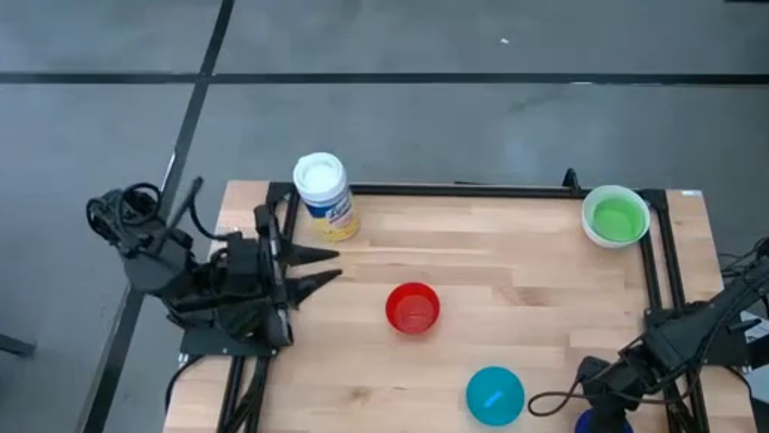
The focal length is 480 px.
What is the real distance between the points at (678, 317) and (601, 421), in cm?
26.9
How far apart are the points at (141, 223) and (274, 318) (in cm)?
24.6
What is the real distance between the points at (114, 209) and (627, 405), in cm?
86.1
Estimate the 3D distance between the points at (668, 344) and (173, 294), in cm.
66.2
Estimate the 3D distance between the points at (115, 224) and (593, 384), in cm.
72.8
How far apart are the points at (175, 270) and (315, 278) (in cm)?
15.6
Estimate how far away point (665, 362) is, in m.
0.708
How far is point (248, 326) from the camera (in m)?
0.922
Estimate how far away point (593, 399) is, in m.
0.757
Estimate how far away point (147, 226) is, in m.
0.614
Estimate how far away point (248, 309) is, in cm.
91.0
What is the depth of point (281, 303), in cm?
57.9
